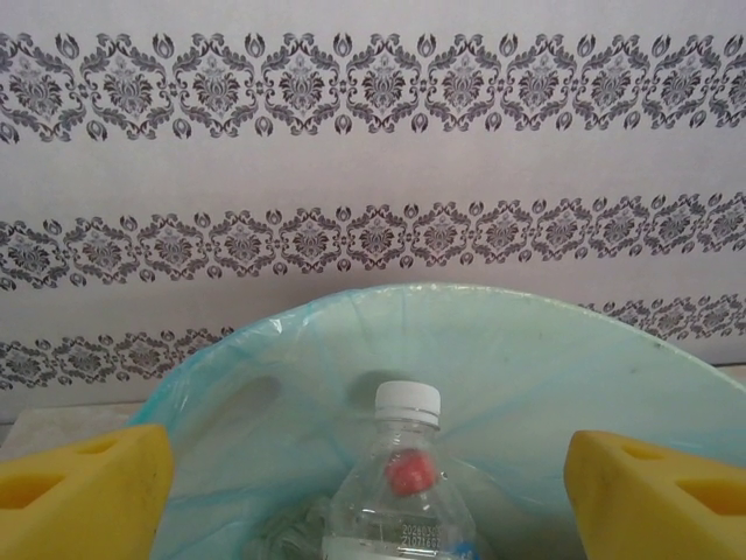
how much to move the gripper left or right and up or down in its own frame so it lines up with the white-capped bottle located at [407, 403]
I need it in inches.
You'd move 0.7 inches right and 3.1 inches down.
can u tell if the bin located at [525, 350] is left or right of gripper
Hmm, right.
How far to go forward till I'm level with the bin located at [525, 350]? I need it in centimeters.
Around 12.1 centimeters to go.
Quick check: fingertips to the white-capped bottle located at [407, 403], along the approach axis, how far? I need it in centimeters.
Approximately 10.7 centimeters.
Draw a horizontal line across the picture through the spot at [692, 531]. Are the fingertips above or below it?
The fingertips appear above the spot at [692, 531] in the picture.
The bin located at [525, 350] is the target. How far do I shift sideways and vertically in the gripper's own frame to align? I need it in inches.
It's 3.1 inches right and 2.3 inches down in the gripper's frame.
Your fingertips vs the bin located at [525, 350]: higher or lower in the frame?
In the frame, the fingertips appear lower than the bin located at [525, 350].
